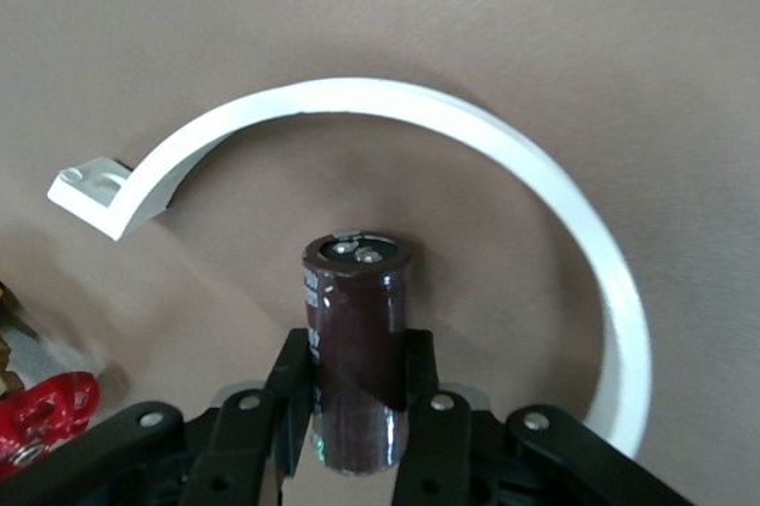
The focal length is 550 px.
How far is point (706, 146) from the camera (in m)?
0.14
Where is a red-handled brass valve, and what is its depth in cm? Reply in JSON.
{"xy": [17, 422], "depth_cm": 16.1}
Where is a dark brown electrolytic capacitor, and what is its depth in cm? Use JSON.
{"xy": [358, 309], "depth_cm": 13.6}
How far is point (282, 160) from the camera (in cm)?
16.4
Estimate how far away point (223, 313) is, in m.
0.18
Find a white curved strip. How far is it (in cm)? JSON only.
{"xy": [501, 149], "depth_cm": 13.3}
